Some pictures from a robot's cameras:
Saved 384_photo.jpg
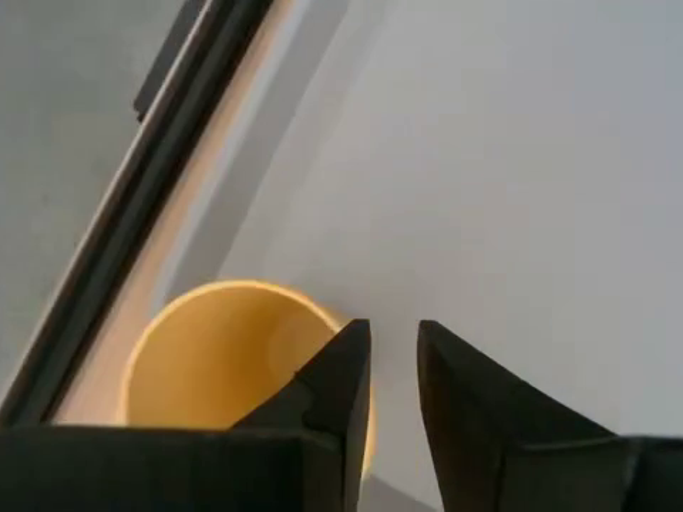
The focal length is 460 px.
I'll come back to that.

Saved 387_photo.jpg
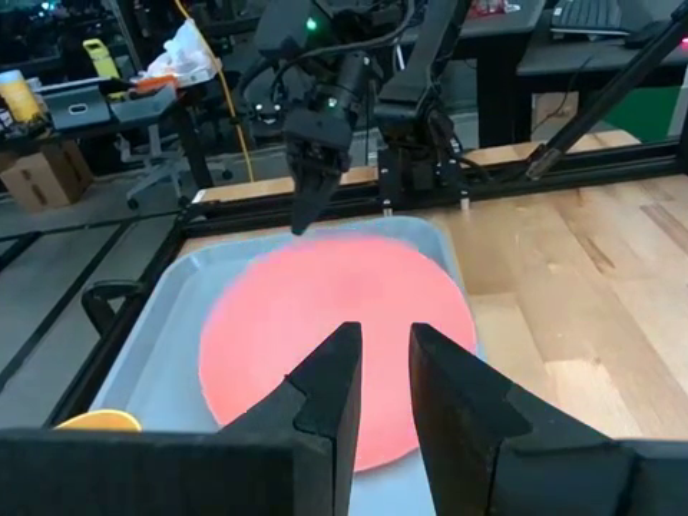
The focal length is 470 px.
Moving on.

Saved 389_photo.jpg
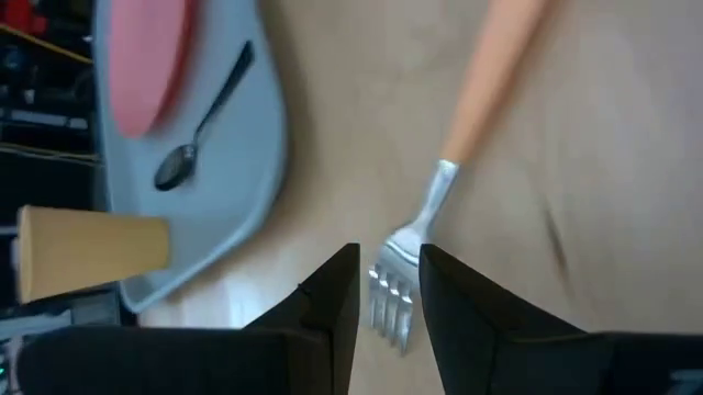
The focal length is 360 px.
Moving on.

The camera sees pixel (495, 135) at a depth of 140 mm.
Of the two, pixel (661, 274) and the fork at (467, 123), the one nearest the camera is pixel (661, 274).
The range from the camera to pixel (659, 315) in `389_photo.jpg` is 105 mm.
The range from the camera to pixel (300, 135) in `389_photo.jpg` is 225 mm.
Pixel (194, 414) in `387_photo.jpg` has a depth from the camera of 420 mm.
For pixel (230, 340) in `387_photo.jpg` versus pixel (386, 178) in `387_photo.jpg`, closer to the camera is pixel (230, 340) in `387_photo.jpg`.
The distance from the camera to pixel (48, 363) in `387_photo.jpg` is 1821 mm.
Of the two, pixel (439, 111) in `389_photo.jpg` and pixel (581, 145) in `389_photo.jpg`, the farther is pixel (439, 111) in `389_photo.jpg`.
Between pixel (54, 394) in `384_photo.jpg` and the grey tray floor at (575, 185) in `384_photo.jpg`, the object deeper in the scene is pixel (54, 394) in `384_photo.jpg`.
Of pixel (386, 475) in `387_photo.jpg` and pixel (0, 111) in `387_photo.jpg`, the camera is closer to pixel (386, 475) in `387_photo.jpg`.
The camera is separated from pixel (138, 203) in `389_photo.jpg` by 442 mm.
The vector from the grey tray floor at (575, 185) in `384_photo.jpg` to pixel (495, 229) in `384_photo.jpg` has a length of 44 mm.
